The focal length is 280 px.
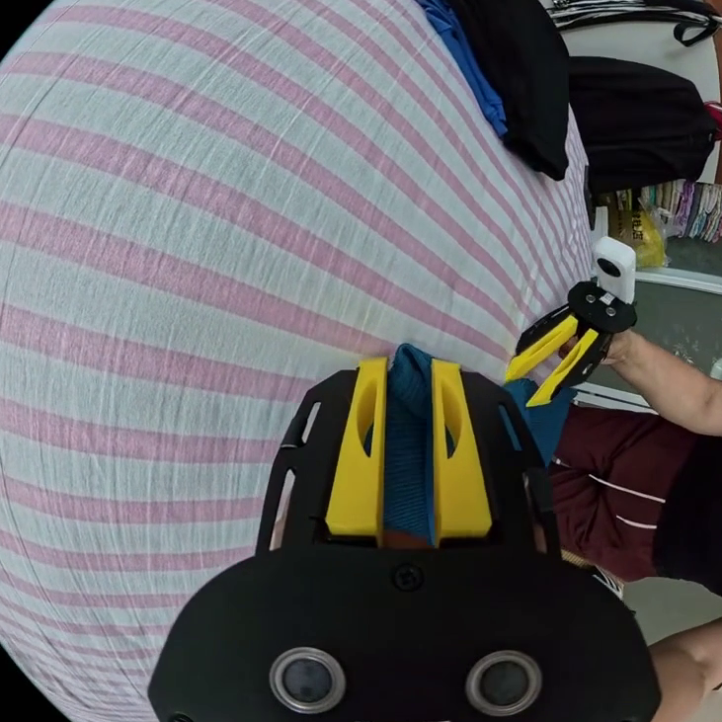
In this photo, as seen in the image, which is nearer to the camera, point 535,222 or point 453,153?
point 453,153

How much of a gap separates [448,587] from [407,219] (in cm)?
19.6

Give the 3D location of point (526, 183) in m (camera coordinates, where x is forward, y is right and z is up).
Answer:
(0.269, 0.205, 0.232)

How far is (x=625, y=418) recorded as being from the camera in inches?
20.09

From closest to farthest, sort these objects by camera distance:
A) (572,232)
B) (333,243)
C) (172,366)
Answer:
1. (172,366)
2. (333,243)
3. (572,232)

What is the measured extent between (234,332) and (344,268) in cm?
7.1

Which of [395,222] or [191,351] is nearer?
[191,351]

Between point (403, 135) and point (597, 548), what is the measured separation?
94.9 cm

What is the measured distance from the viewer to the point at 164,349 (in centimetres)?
10.7

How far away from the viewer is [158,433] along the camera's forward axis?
0.11 metres

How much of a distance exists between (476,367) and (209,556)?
0.911 feet

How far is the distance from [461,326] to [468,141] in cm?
17.6

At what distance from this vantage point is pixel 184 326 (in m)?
0.11

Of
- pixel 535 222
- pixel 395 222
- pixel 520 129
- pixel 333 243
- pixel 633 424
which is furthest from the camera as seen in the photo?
pixel 633 424

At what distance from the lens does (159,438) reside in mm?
111

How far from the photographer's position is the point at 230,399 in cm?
13.2

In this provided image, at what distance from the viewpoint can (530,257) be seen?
12.12 inches

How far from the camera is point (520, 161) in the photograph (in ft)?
0.82

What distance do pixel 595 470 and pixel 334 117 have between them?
0.88m

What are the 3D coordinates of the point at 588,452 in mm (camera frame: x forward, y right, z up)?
(559, 606, -254)

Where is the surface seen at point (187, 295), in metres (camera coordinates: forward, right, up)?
(0.109, -0.078, 0.028)

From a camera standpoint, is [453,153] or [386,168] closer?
[386,168]

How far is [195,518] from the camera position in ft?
0.41
